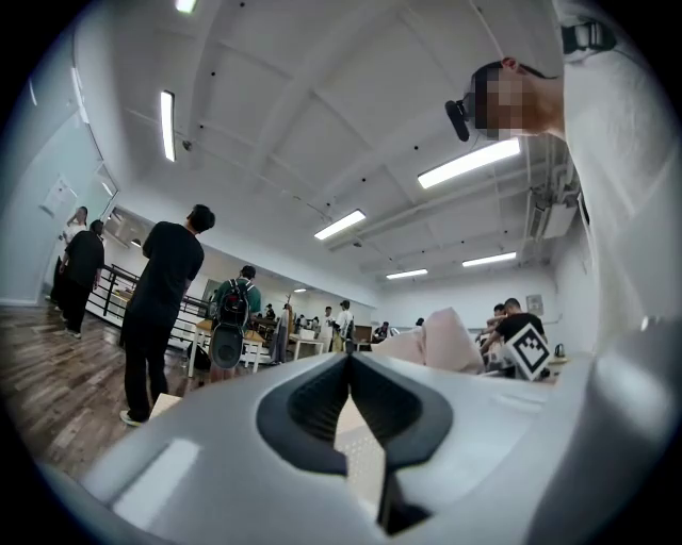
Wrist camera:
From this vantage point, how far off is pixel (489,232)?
about 275 cm
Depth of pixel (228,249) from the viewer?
about 291 cm
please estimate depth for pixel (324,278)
about 446 cm
